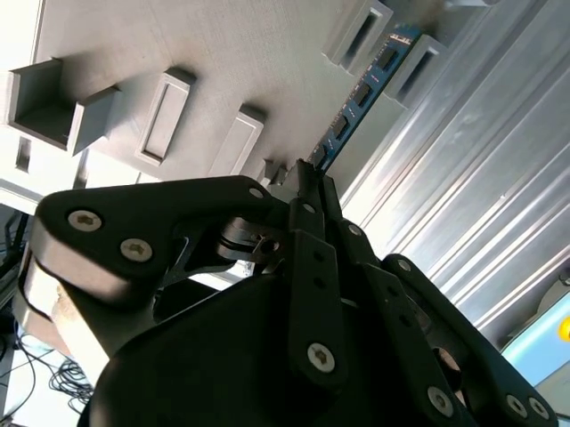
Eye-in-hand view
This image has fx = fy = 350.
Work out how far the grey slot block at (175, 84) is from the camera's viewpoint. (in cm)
about 20.0 cm
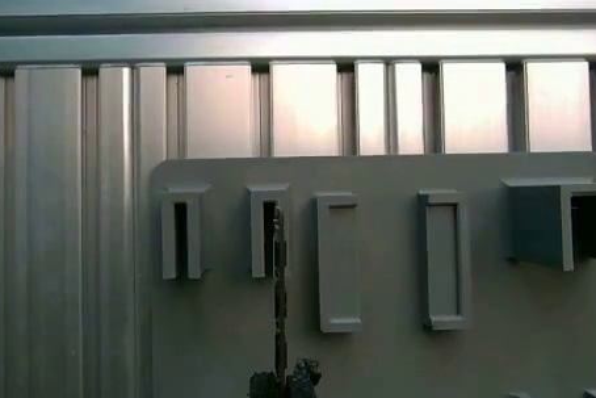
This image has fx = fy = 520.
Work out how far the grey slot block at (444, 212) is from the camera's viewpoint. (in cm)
about 22.4 cm
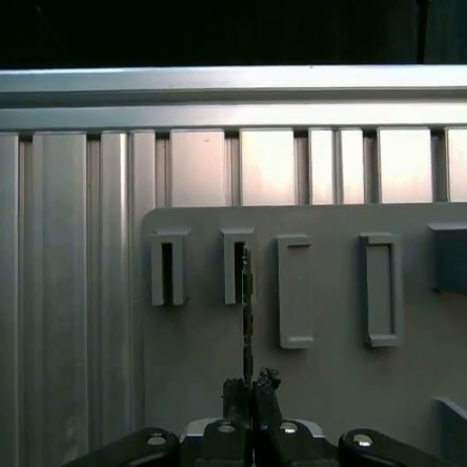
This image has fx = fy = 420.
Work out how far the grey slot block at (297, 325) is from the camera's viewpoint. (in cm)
about 21.9 cm
